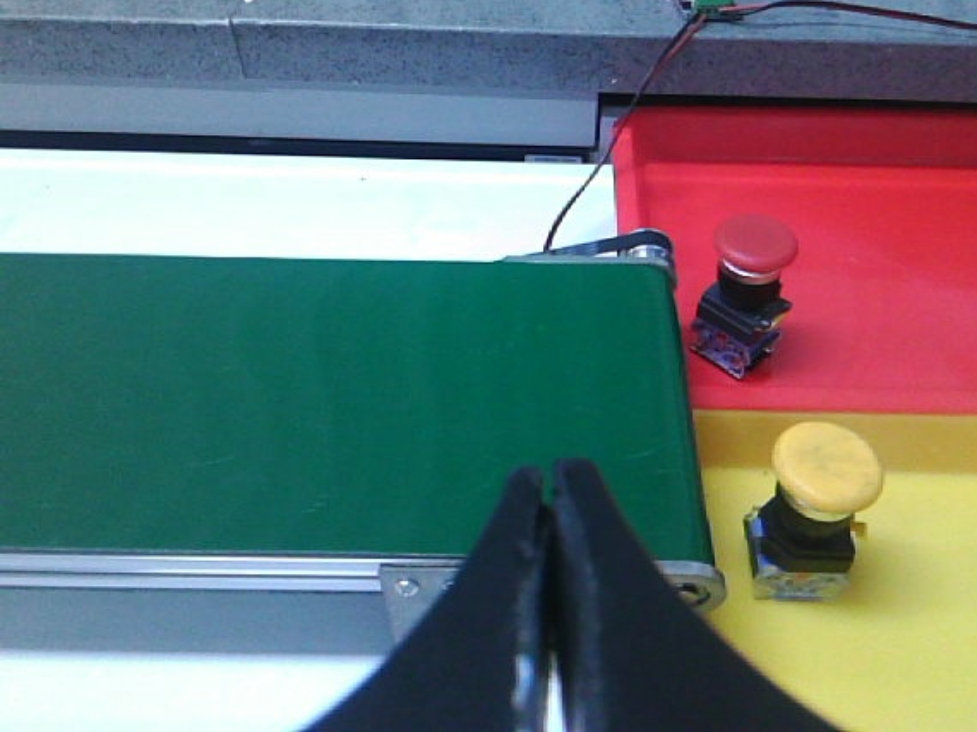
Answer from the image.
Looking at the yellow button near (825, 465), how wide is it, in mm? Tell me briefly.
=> 37 mm, roughly.
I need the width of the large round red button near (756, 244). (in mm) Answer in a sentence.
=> It's about 37 mm across.
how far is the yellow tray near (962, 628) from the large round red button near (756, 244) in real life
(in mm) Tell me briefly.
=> About 175 mm apart.
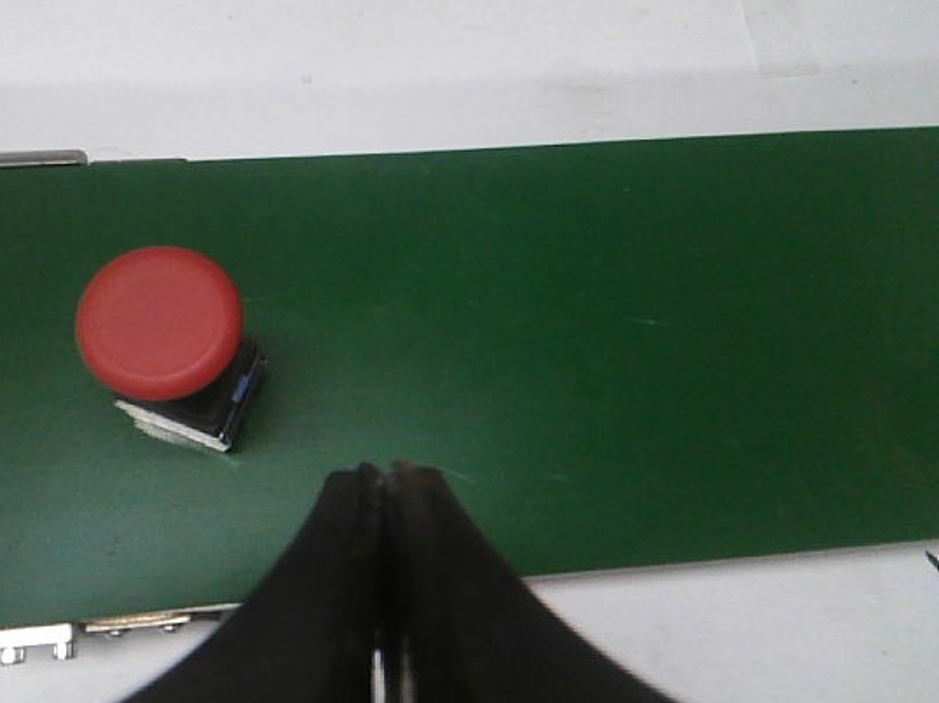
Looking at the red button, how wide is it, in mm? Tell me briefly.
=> 38 mm, roughly.
